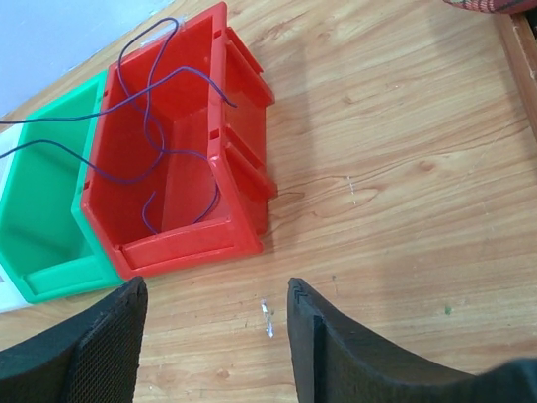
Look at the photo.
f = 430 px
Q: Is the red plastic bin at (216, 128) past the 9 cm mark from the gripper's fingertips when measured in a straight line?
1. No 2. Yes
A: 2
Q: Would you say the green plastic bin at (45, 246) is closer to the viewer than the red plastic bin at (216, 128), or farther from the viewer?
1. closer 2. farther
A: 2
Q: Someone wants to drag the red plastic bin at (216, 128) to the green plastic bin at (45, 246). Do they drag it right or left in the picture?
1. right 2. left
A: 2
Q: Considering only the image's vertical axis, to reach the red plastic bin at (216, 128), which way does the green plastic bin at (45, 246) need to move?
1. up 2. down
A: 1
